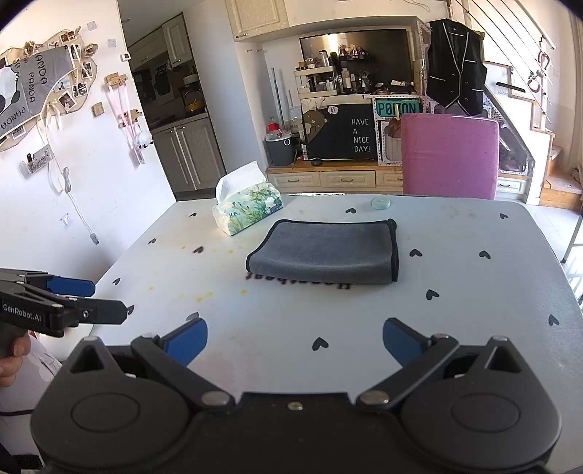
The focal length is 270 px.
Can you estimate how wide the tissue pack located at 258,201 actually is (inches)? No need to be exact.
4 in
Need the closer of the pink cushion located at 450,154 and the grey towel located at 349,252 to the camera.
the grey towel
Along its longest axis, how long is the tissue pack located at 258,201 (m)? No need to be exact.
0.18 m
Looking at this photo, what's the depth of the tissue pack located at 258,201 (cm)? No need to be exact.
69 cm
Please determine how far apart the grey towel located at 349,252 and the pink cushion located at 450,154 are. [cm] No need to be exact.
157 cm
